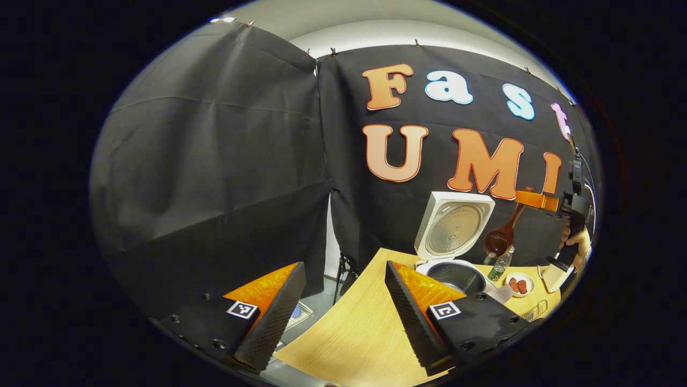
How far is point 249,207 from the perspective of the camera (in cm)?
47.5

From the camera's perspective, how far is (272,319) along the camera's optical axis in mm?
65

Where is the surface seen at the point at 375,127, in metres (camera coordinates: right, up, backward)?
(0.164, 0.402, -0.808)

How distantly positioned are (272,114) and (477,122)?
34.41 inches

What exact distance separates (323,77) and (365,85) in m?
0.318

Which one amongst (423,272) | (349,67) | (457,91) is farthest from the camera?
(349,67)

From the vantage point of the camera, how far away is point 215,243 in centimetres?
36.2

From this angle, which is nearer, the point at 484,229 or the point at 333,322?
the point at 333,322

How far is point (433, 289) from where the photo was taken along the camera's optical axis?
0.088 metres

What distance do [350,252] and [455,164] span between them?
3.025 feet

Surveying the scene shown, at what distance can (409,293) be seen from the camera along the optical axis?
0.089 meters

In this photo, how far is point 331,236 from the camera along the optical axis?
1170mm

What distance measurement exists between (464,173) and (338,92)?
0.860 metres

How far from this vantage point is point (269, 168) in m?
0.560

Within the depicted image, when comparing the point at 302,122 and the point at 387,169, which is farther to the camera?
the point at 387,169

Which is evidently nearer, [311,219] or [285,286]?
[285,286]

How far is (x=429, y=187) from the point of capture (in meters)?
0.727

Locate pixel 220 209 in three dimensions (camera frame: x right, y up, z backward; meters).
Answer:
(-0.329, -0.039, -0.374)

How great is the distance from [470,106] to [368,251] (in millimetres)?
1155

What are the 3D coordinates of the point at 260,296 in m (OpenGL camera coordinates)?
(-0.053, -0.073, -0.082)

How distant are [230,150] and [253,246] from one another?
0.363 m

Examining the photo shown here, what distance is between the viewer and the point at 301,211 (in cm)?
77.1

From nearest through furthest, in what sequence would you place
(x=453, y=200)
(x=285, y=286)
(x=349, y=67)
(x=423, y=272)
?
(x=285, y=286) → (x=453, y=200) → (x=423, y=272) → (x=349, y=67)
